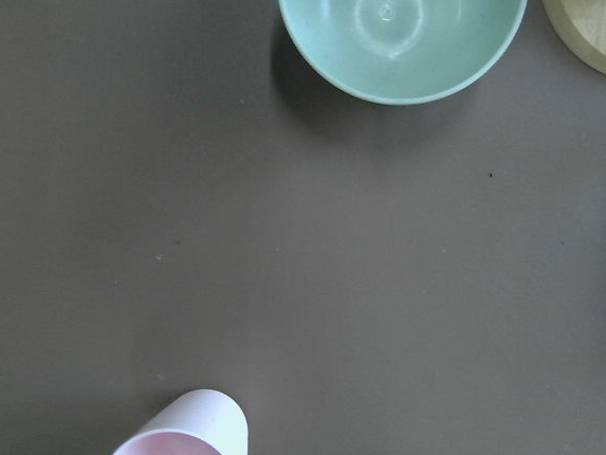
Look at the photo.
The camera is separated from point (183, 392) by 337 mm.
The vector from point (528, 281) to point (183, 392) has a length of 245 mm.
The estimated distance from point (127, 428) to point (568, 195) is 337 mm.
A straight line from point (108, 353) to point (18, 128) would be 162 mm long.
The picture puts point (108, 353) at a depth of 337 mm.
